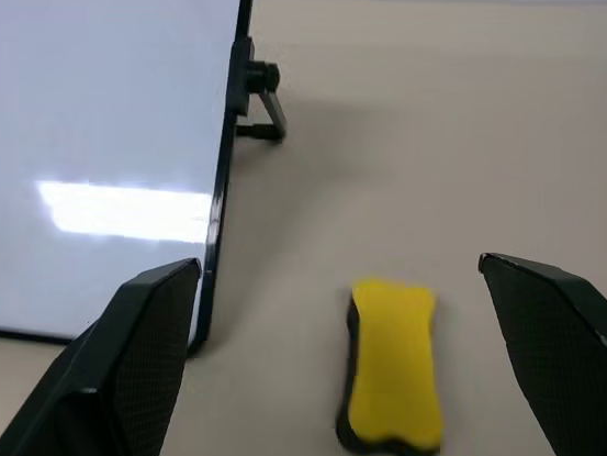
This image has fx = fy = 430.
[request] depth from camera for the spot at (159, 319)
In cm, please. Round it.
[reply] The spot at (159, 319) sits about 8 cm away.
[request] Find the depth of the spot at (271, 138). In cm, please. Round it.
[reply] I'd say 30 cm.
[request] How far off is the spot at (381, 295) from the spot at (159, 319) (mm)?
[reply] Best guess: 140 mm.
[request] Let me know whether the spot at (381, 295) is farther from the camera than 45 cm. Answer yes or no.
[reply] No
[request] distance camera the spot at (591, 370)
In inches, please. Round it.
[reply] Close to 3 in.
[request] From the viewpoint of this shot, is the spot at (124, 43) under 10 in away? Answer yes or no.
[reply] Yes
